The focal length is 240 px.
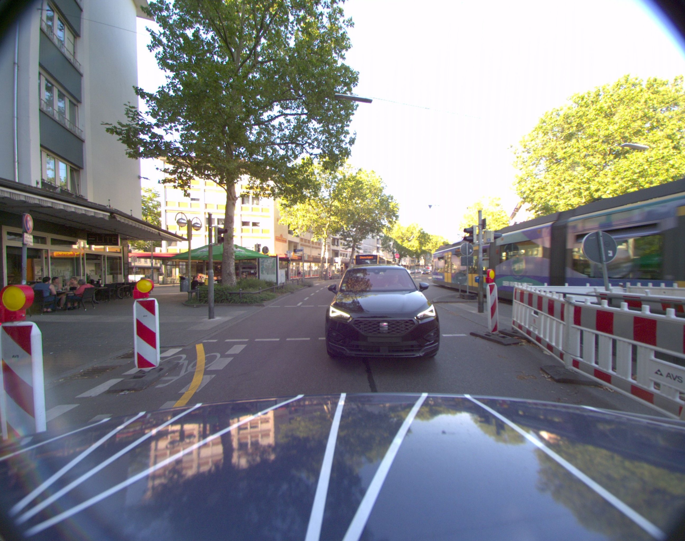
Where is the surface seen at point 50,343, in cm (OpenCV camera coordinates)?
(-675, 162, 554)

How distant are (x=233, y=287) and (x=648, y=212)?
45.6 feet

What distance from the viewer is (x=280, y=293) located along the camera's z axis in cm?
1421

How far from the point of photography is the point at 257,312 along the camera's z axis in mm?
9382

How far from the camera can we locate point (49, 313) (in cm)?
839

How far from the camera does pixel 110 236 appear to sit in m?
13.2

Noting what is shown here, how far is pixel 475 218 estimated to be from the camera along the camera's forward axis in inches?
2101

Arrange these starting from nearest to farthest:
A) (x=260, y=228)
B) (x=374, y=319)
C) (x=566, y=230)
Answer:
(x=374, y=319) → (x=566, y=230) → (x=260, y=228)

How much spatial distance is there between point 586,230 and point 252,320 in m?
10.1

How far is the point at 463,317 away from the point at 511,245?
407 centimetres

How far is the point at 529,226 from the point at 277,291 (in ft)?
41.7

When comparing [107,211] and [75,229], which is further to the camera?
[75,229]

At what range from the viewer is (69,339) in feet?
19.2

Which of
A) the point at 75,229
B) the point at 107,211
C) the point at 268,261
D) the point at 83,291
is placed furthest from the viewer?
the point at 268,261

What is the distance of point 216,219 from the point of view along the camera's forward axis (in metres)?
30.1

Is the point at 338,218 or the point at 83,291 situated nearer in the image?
the point at 83,291

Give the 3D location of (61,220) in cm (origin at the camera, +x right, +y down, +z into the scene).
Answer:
(-1063, -200, 907)

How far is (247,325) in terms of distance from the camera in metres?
7.46

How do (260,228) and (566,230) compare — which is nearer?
(566,230)

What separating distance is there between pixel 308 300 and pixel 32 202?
31.1ft

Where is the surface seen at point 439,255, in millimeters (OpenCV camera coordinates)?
(7698, -1464, 19359)

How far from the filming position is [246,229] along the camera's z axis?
3121 cm

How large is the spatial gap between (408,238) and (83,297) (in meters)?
73.9
